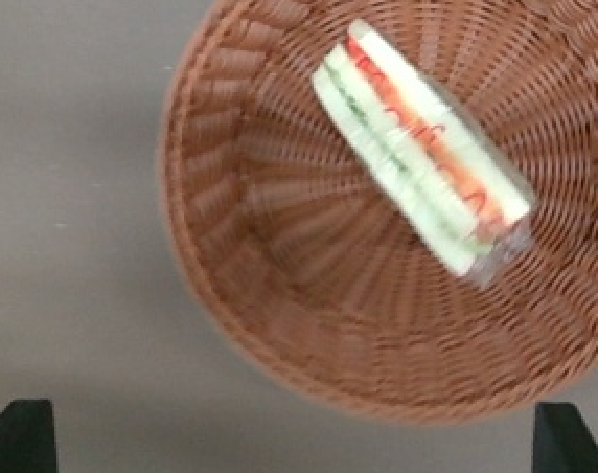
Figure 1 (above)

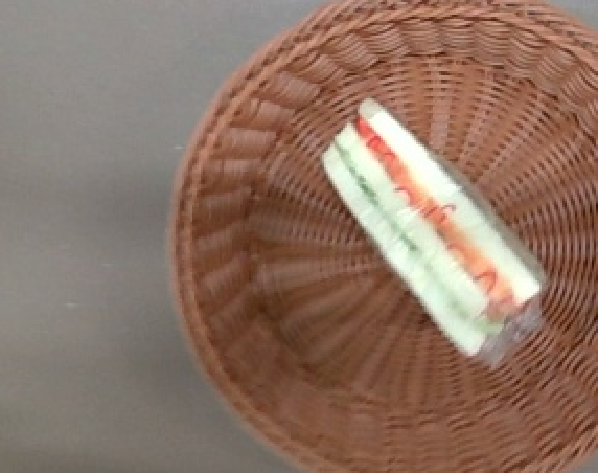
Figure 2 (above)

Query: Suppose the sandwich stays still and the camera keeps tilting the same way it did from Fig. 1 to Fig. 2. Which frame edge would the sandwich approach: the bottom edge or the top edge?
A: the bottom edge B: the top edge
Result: A
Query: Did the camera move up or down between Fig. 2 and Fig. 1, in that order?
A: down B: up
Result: A
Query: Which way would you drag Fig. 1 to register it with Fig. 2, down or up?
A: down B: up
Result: A
